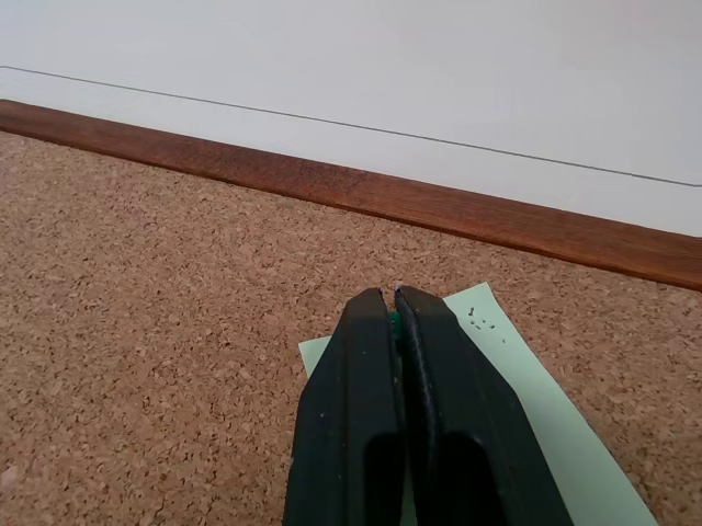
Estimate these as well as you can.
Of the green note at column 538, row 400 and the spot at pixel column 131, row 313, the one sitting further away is the spot at pixel column 131, row 313.
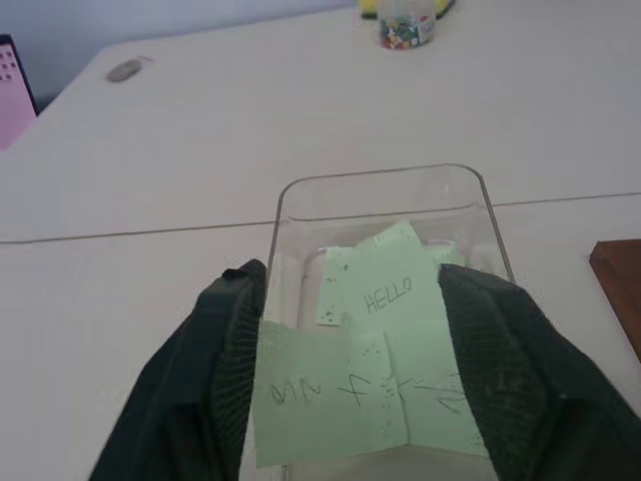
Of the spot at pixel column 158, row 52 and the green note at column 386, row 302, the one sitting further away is the spot at pixel column 158, row 52.
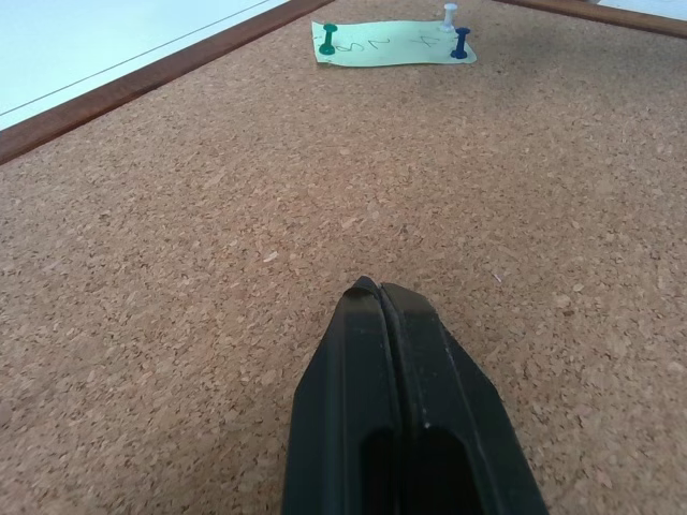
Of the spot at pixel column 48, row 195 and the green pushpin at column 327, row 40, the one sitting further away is the green pushpin at column 327, row 40.
